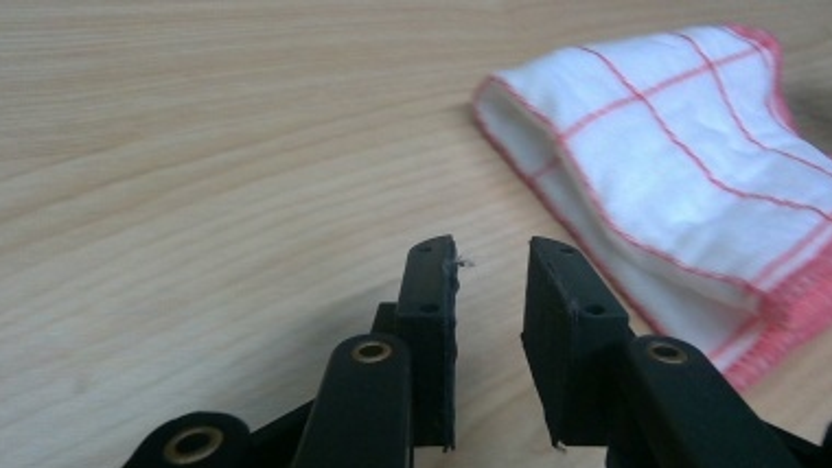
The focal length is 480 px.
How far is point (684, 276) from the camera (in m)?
0.143
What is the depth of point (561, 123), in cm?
15.7
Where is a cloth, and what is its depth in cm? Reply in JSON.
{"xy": [732, 230], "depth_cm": 14.9}
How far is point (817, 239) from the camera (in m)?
0.143
